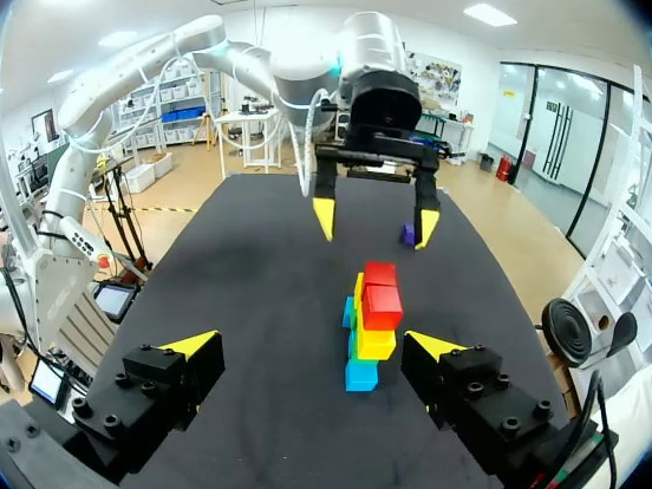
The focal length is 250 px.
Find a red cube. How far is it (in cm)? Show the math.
Position in the image: (380, 302)
Opposite edges: (382, 286), (382, 330)
Size in pixels = 330 - 286 = 44 px
Physical size ~ 3.9 cm
Distance from the camera = focal length * physical size / size in pixels = 250 * 3.9 / 44 = 22.2 cm
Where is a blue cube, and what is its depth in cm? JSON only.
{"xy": [359, 371], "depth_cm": 24.0}
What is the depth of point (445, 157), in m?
3.838
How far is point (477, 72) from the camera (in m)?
3.118
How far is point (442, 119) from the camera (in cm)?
352.8
